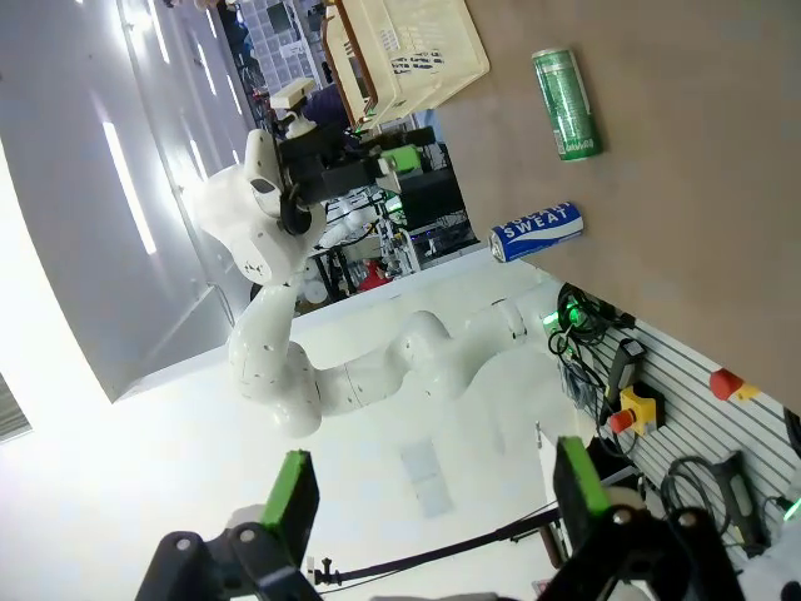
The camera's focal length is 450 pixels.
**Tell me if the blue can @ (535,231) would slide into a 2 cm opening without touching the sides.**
no

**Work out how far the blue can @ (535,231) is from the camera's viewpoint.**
59.9 cm

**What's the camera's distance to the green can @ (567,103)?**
45.4 cm

